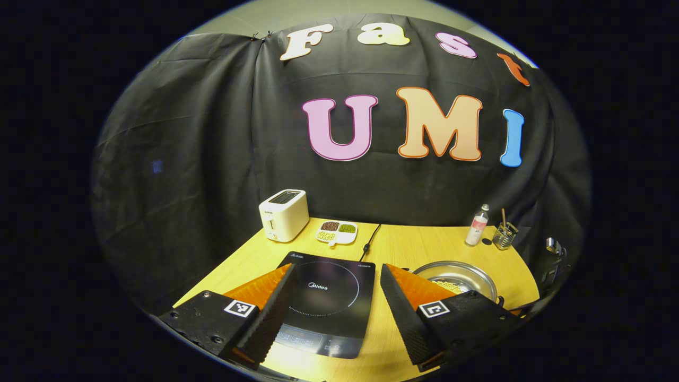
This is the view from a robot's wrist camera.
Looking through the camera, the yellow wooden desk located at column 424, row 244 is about 54.5 centimeters away.
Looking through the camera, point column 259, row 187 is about 77.5 centimeters away.
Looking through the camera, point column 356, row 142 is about 60.8 centimeters away.
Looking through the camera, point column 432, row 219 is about 64.4 centimeters away.
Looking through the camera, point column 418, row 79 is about 43.1 centimeters away.
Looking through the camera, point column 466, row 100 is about 40.0 centimeters away.
